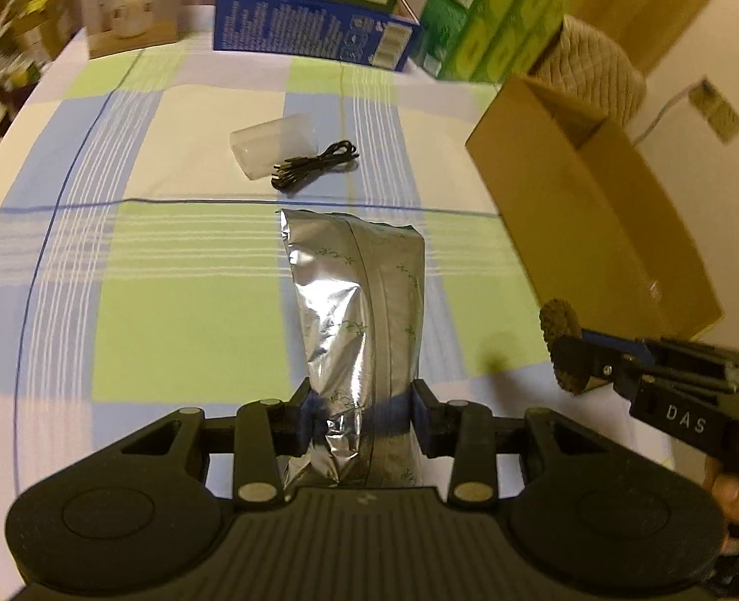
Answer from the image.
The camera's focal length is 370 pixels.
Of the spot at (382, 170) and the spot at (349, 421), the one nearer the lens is the spot at (349, 421).
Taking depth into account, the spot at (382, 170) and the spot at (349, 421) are 0.306 m apart.
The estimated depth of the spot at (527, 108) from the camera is 0.330 m.
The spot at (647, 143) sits 0.725 m from the camera.
